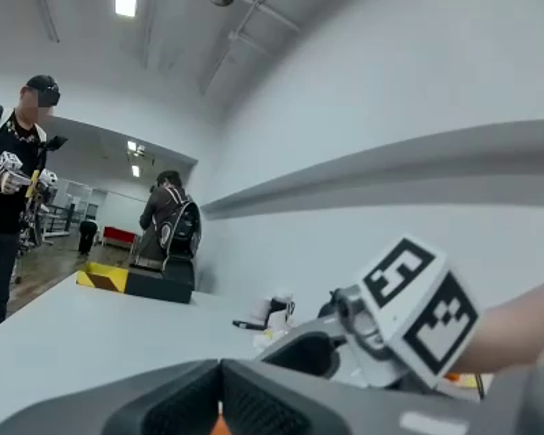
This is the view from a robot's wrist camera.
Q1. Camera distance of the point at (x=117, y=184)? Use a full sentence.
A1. In camera coordinates, the point at (x=117, y=184) has a depth of 3.92 metres.

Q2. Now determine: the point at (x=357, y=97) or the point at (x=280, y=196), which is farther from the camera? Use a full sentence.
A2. Out of the point at (x=357, y=97) and the point at (x=280, y=196), the one further from the camera is the point at (x=280, y=196).

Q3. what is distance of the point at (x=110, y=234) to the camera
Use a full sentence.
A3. From the lens, the point at (x=110, y=234) is about 3.61 metres away.

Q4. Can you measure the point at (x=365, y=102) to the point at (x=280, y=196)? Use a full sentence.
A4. In the real scene, the point at (x=365, y=102) and the point at (x=280, y=196) are separated by 0.77 metres, point to point.

